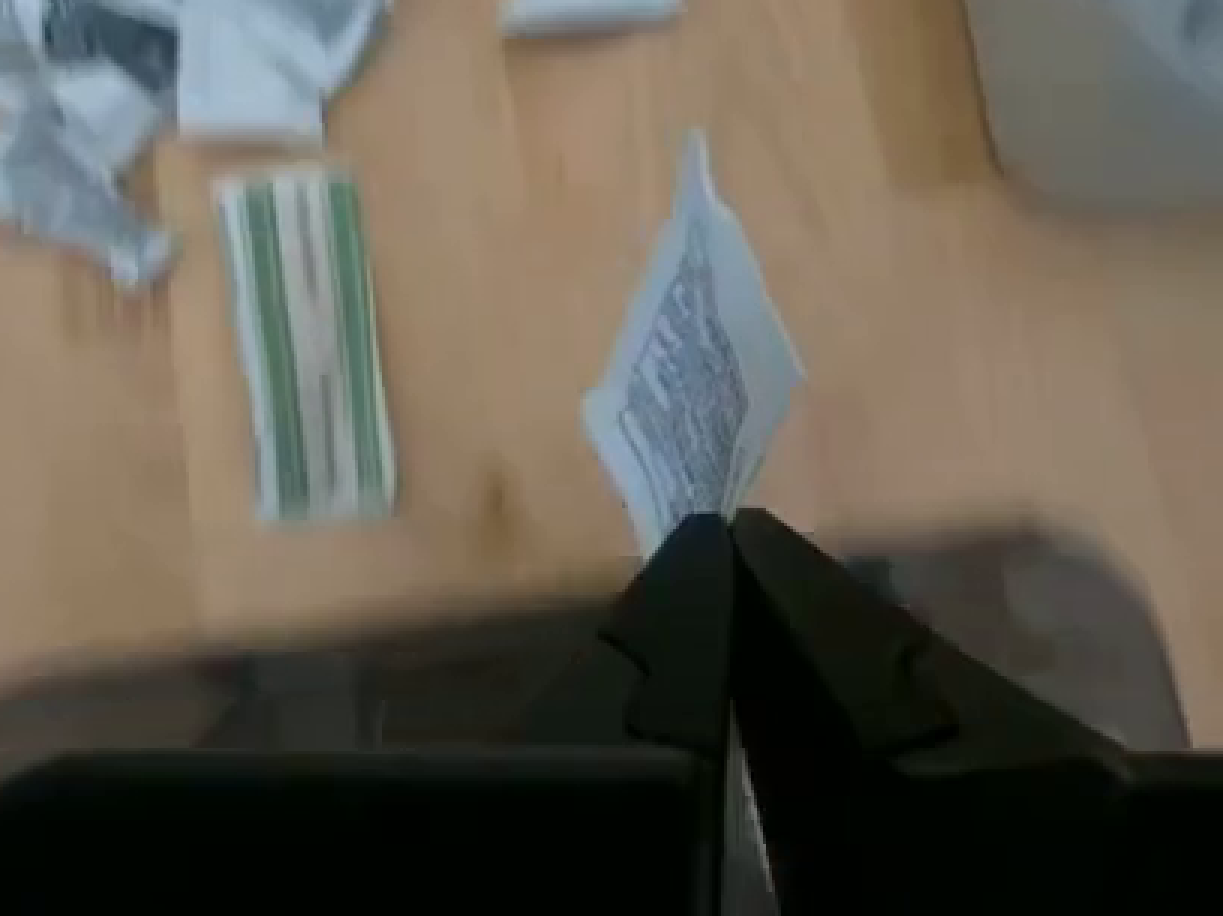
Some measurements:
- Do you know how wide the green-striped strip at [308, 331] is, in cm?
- Around 3.4 cm
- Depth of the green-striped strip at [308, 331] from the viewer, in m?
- Around 0.244 m
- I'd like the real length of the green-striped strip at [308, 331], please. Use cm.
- Around 9.3 cm
